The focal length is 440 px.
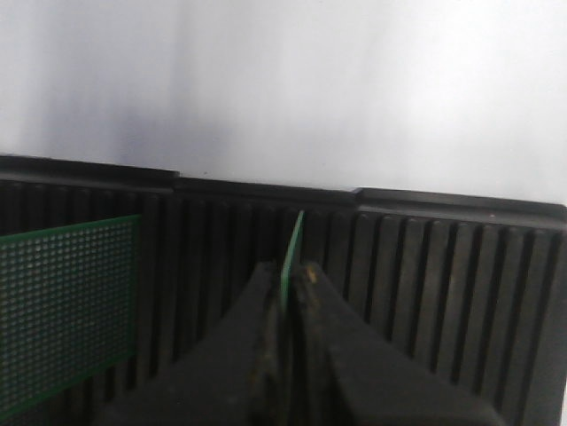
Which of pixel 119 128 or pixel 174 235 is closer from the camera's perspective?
pixel 174 235

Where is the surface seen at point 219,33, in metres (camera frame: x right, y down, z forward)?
(-0.031, -0.076, 0.207)

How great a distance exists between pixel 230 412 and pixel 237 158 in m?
0.161

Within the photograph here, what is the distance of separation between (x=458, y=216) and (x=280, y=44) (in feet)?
0.363

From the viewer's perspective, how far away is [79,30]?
20.9 centimetres

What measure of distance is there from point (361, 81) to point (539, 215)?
98 mm

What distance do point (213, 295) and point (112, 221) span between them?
0.047 metres

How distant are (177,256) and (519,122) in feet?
0.538

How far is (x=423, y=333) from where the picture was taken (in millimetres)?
174

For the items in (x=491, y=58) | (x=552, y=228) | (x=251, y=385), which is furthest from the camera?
(x=491, y=58)

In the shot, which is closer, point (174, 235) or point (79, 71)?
point (174, 235)

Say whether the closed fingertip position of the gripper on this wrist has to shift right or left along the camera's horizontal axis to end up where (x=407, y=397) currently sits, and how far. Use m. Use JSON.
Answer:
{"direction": "right", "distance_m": 0.017}

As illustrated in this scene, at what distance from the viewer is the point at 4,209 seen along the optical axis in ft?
0.587

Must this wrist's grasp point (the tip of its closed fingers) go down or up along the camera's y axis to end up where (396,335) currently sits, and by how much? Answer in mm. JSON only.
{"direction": "down", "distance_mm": 23}

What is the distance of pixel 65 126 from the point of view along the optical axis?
0.212m

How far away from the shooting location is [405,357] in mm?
73

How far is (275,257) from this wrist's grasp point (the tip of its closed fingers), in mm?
57

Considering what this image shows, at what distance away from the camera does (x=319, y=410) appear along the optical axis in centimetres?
7.7

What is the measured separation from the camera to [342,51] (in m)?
0.205

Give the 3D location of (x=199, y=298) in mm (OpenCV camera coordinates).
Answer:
(-34, 41, 174)

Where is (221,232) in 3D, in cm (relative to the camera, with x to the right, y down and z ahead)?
(-2.5, 1.5, 17.3)

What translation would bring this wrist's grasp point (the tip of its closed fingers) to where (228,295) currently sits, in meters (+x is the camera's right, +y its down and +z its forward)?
(-0.022, 0.007, 0.057)

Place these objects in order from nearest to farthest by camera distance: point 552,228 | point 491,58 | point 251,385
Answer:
1. point 251,385
2. point 552,228
3. point 491,58

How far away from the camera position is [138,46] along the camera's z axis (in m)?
0.208

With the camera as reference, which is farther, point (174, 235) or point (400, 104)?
point (400, 104)

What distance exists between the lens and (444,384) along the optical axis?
2.42 inches

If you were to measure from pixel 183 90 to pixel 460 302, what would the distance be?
0.153m
